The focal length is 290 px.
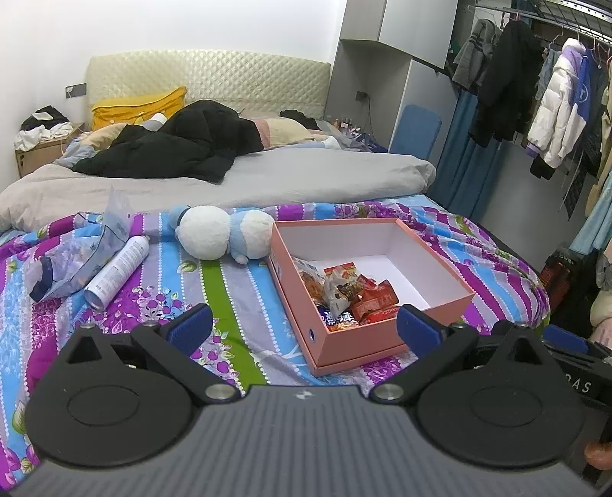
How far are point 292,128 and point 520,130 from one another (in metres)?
1.467

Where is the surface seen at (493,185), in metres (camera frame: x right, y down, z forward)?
(1.756, -0.521, 2.247)

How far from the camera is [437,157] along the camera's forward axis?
99.14 inches

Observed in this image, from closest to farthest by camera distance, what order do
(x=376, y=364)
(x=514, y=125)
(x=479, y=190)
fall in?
1. (x=376, y=364)
2. (x=514, y=125)
3. (x=479, y=190)

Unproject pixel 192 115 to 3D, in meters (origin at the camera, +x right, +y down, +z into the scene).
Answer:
(-0.432, -0.480, 0.959)

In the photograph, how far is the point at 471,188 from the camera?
2335 millimetres

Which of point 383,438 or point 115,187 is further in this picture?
point 115,187

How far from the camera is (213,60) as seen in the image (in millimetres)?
1620

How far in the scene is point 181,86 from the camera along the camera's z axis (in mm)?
1556

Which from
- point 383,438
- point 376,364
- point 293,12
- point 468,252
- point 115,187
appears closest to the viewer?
point 383,438

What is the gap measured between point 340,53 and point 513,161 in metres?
1.768

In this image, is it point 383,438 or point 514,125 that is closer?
point 383,438

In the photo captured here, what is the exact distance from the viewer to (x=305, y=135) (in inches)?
55.72

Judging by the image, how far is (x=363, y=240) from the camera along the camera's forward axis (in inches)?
29.03

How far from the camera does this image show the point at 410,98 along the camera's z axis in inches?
77.60

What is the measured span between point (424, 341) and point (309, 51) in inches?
94.27

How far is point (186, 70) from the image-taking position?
157.6cm

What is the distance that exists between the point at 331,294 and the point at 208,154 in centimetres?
71.3

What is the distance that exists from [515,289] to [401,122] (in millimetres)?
1687

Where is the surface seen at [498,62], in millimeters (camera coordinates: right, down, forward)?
(1087, -1007, 1106)

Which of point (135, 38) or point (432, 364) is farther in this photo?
point (135, 38)

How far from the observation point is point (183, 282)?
22.60 inches

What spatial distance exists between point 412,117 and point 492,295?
65.71 inches
